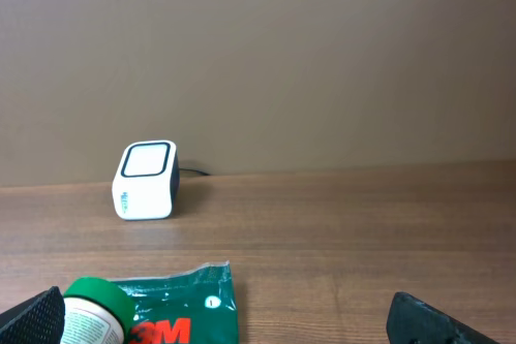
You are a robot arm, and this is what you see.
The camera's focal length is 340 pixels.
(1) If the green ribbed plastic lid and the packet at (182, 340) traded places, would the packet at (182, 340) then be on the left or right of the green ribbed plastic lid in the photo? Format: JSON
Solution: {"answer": "left"}
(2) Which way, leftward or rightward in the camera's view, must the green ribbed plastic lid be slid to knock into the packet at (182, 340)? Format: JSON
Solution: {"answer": "rightward"}
